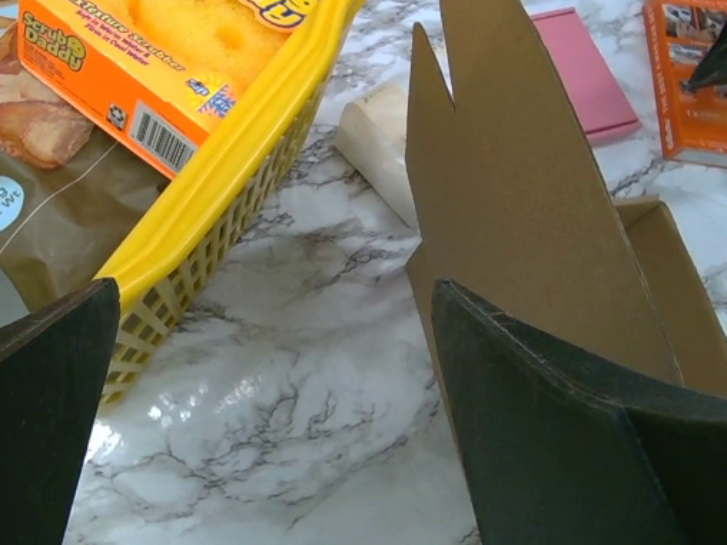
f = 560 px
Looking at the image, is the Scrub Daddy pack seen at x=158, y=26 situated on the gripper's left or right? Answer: left
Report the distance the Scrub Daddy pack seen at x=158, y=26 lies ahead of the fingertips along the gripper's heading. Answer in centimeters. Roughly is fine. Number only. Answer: 14
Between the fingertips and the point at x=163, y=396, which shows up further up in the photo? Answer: the fingertips
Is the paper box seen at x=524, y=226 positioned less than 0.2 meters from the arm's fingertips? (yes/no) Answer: yes
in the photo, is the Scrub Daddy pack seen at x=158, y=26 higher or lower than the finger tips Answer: higher
